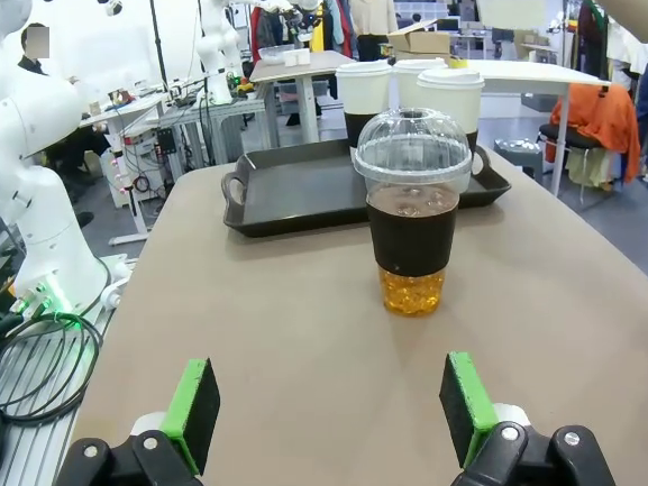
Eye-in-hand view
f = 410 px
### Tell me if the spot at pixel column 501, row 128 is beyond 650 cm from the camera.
no

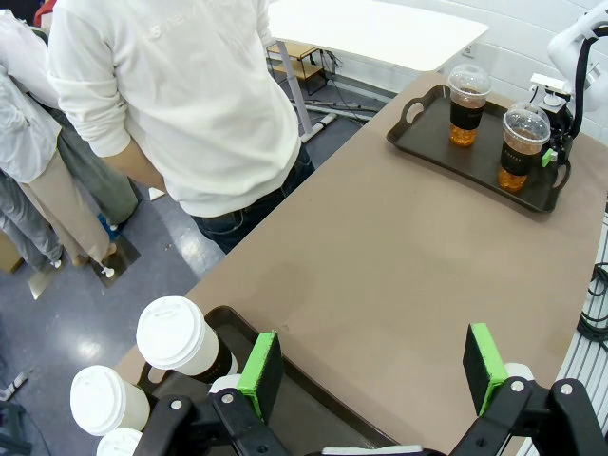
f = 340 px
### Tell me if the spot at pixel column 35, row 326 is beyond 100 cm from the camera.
yes

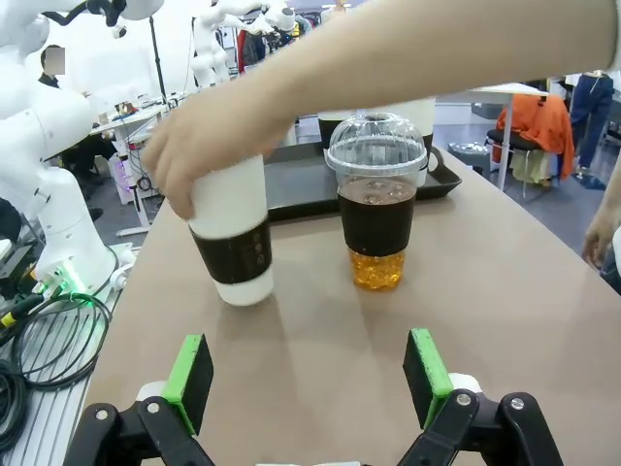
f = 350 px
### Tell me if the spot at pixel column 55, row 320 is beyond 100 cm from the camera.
no

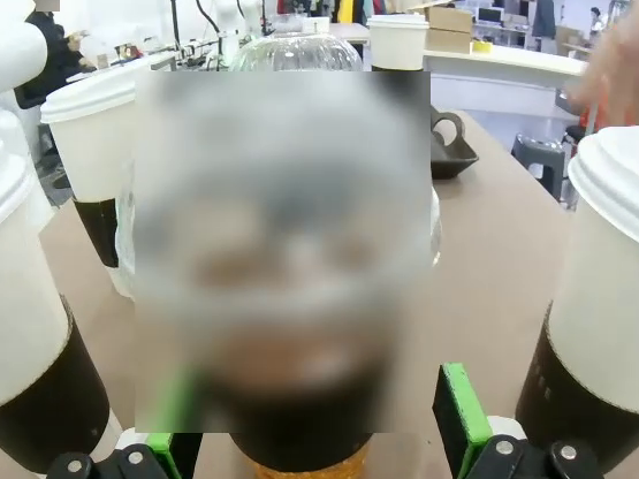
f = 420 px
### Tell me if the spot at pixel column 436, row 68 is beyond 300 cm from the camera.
no

